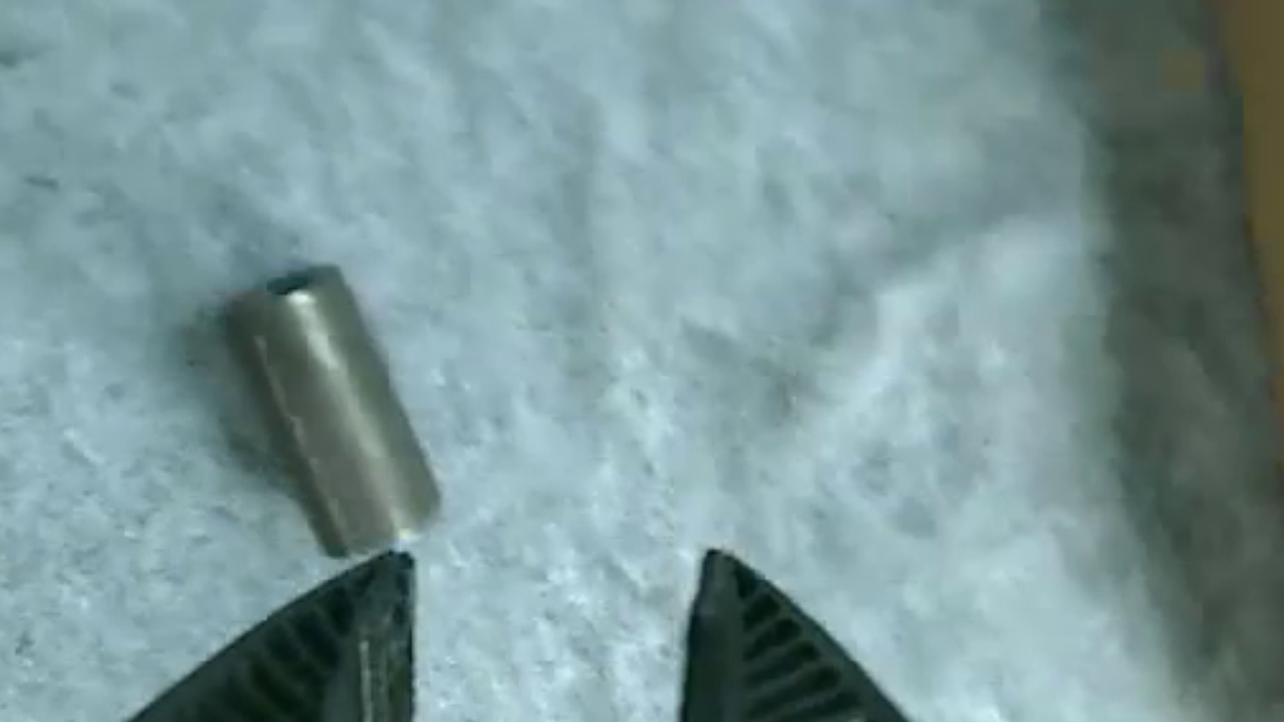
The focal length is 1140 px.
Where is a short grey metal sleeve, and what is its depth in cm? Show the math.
Position in the image: (308, 352)
Edge pixels: (276, 437), (392, 386)
Apparent span = √((392 − 276)² + (437 − 386)²) = 127 px
Actual span ≈ 1.7 cm
Distance = focal length × actual span ÷ apparent span = 1140 × 1.7 ÷ 127 = 15.3 cm
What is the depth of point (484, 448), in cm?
15.7
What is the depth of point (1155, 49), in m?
0.15
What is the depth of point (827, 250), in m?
0.15
